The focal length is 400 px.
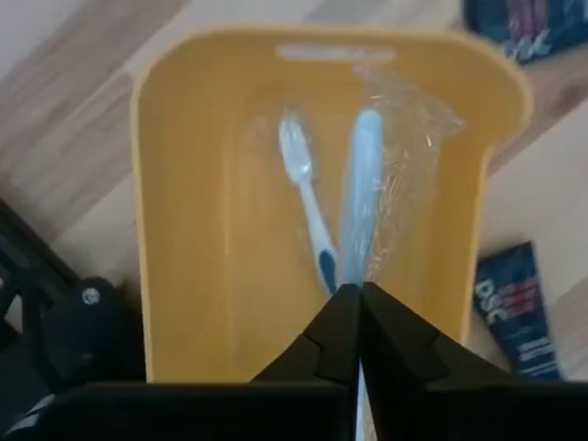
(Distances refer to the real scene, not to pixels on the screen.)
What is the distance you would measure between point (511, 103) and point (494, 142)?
1.9cm

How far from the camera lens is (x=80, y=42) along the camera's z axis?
8.74 inches

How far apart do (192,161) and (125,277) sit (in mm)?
95

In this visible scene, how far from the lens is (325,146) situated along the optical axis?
0.718 ft

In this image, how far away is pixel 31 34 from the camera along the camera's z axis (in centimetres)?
22.3

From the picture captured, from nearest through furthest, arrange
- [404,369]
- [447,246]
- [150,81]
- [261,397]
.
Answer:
[261,397]
[404,369]
[150,81]
[447,246]

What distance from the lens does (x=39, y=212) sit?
0.243m

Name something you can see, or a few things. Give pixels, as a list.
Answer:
- cellophane-wrapped toothbrush (358,184)

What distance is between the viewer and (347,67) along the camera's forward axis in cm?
17.3

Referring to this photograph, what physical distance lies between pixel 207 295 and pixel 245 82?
0.373 ft

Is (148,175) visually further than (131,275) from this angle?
No

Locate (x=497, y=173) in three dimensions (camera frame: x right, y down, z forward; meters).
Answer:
(0.118, -0.027, 0.220)

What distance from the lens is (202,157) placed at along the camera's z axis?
0.678 feet

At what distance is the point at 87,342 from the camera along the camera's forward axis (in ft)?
0.718

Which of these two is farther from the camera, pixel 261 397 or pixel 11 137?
pixel 11 137

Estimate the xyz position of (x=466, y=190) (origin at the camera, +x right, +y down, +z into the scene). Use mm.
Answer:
(80, -14, 179)

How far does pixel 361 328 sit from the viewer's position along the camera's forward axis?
0.084 metres

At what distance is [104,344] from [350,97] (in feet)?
0.608
